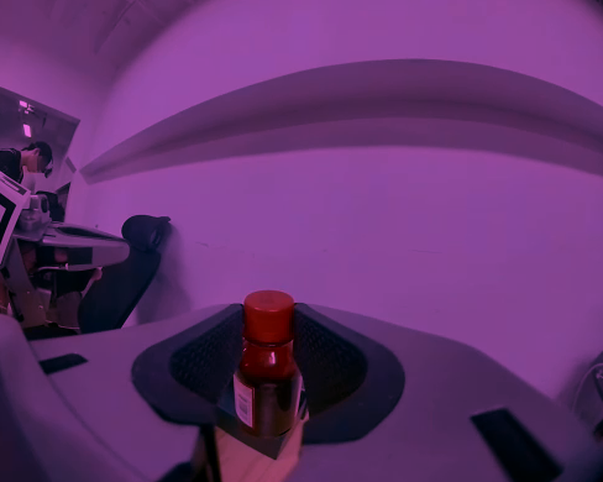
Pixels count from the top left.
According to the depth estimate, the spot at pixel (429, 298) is 43.9 centimetres from the camera.
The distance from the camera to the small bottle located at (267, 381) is 10.6 centimetres.
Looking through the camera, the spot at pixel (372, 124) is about 48.4 centimetres away.
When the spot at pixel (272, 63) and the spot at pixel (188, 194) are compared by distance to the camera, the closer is the spot at pixel (272, 63).
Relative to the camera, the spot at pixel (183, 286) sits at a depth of 68.6 centimetres.
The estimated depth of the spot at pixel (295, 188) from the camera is 54.9 centimetres.
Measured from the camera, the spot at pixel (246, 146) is 60.9 centimetres away.
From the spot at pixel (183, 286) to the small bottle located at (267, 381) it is 75.2 centimetres.
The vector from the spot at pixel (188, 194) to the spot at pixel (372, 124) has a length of 75.4 centimetres.
